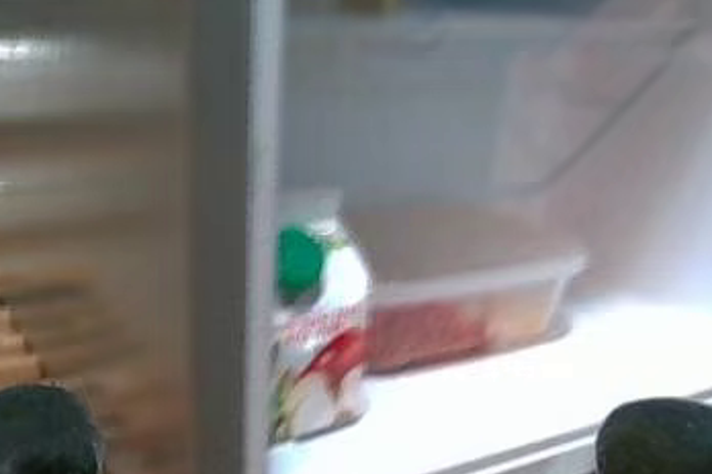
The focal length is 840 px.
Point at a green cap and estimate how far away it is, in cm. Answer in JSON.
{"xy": [303, 254], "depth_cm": 35.4}
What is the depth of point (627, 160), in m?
0.564
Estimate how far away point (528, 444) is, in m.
0.418
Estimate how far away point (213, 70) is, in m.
0.250
